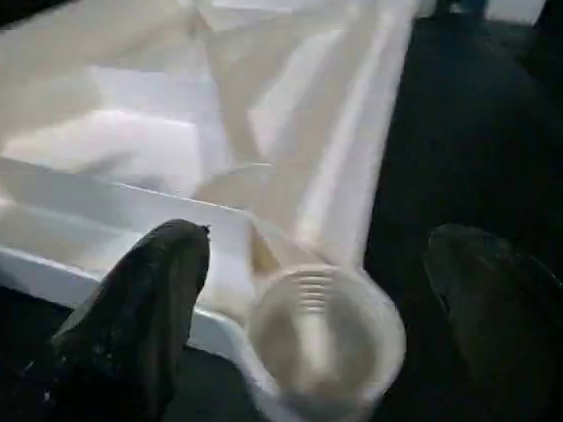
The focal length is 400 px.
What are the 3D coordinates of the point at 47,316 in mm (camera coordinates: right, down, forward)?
(-105, 47, 178)

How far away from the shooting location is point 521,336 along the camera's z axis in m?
0.07

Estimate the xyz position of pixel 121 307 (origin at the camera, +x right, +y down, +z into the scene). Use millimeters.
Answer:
(-25, 15, 62)

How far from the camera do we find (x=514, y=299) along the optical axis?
0.07 metres

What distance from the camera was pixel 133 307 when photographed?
6.2 centimetres

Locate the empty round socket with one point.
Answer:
(322, 351)

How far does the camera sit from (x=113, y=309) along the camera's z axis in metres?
0.06

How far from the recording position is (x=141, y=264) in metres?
0.07

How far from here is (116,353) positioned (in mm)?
56

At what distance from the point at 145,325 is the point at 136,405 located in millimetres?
12

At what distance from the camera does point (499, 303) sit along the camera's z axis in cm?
7.5

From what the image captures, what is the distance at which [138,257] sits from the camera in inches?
2.89
